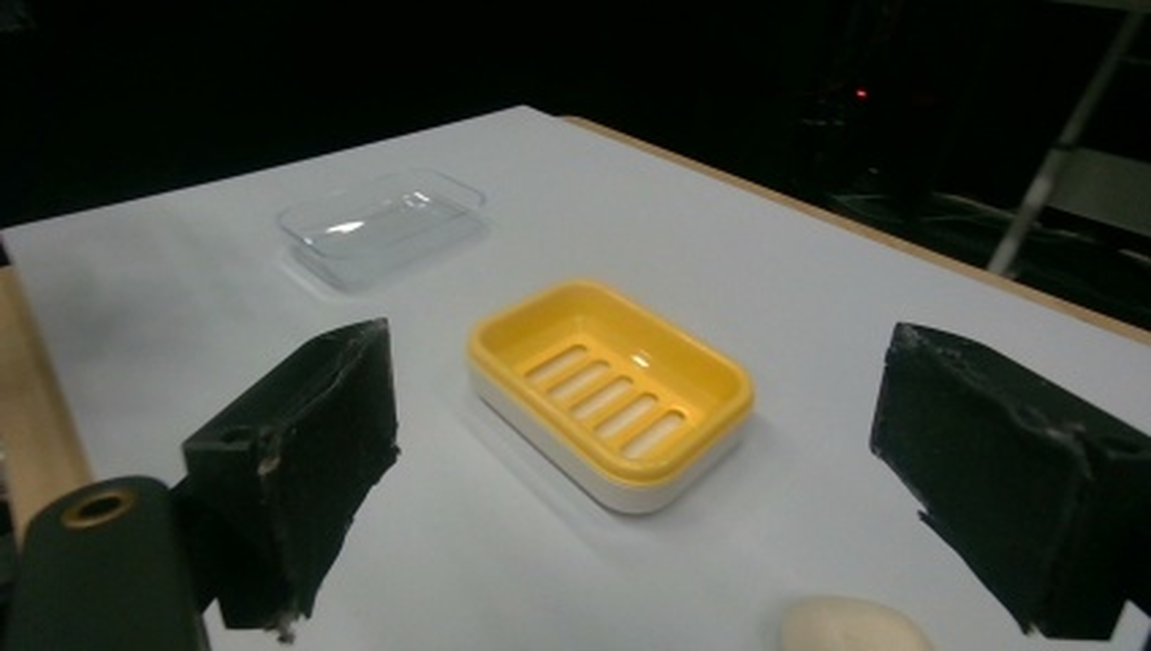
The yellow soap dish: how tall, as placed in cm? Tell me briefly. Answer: The yellow soap dish rises 3.7 centimeters from the table.
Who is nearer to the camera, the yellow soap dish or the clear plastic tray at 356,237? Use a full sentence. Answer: Between the yellow soap dish and the clear plastic tray at 356,237, the one closer to the camera is the yellow soap dish.
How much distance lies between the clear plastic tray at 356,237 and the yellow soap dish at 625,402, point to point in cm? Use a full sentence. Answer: The direct distance between the clear plastic tray at 356,237 and the yellow soap dish at 625,402 works out to 26.5 centimeters.
